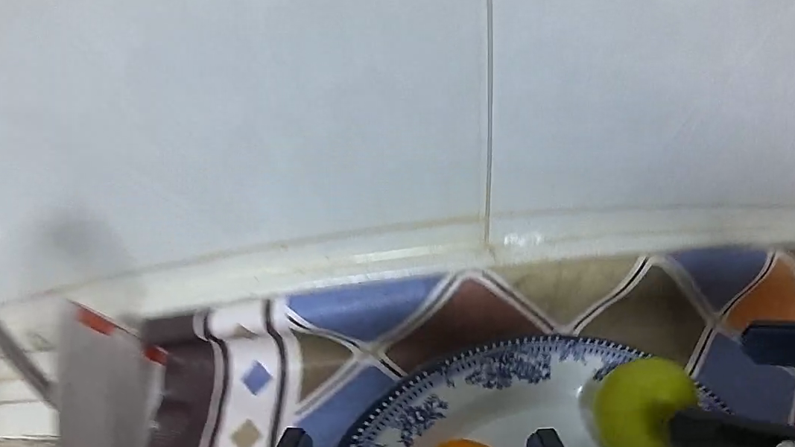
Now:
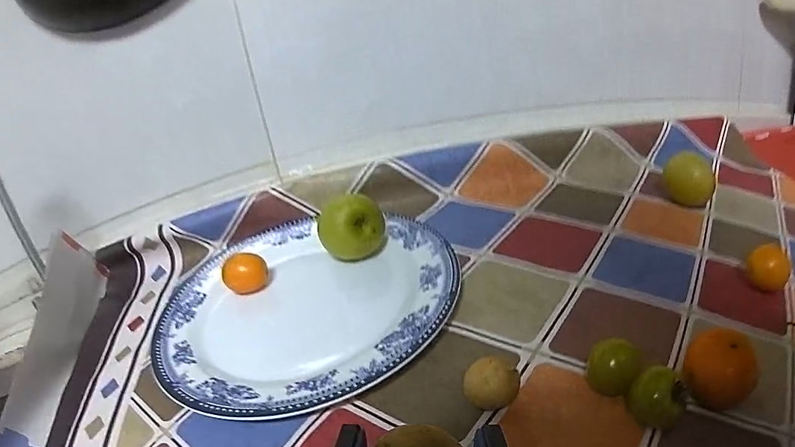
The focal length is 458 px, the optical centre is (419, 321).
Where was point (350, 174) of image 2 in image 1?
[615, 271]
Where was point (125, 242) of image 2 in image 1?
[197, 321]
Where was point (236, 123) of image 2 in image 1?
[437, 142]
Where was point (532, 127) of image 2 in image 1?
out of view
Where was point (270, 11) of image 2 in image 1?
out of view
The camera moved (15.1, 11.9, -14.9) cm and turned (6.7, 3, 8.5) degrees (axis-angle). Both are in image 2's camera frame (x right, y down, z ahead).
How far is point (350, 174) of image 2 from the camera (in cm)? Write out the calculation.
Match in image 1: (615, 271)
Lens distortion: too large to triangulate
Depth ≈ 39.2 cm
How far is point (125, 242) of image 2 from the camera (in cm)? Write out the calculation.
Match in image 1: (197, 321)
Lens distortion: too large to triangulate
Depth ≈ 36.2 cm
